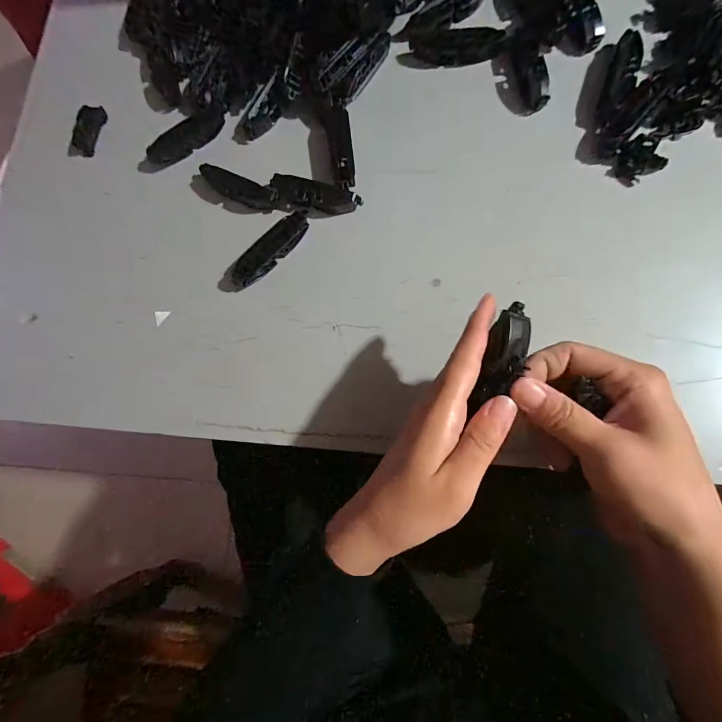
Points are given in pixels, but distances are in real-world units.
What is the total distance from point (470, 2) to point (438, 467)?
15.80 inches

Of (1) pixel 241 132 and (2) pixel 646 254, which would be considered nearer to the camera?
(2) pixel 646 254

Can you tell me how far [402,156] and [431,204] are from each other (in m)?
0.05

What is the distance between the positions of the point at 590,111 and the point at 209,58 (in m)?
0.34

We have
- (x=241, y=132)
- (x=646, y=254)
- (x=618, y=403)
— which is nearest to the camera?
(x=618, y=403)

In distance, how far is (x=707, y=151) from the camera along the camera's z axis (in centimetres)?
29.6

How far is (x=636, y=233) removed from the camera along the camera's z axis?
28.8cm

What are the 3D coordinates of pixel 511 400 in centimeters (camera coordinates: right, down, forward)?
(7.9, 2.1, 20.4)

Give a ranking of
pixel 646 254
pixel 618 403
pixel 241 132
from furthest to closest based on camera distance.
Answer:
pixel 241 132 > pixel 646 254 > pixel 618 403

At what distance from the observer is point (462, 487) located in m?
0.20

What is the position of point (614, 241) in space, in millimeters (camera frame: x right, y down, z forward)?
(189, -89, 288)

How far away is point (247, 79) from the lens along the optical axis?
0.35m

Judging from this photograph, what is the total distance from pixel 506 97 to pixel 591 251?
0.15 meters

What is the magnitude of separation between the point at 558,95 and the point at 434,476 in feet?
1.08

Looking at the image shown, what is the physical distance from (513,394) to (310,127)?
0.970 feet

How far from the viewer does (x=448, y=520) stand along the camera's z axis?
196 millimetres

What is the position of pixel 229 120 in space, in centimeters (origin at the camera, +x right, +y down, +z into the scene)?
(-12.1, -22.2, 35.7)

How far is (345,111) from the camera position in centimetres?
33.0

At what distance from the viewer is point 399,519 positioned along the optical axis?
195 mm

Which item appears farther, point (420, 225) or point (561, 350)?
point (420, 225)

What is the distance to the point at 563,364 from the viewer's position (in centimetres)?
20.8

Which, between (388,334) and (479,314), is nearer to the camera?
(479,314)

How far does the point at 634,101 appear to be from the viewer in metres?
0.30
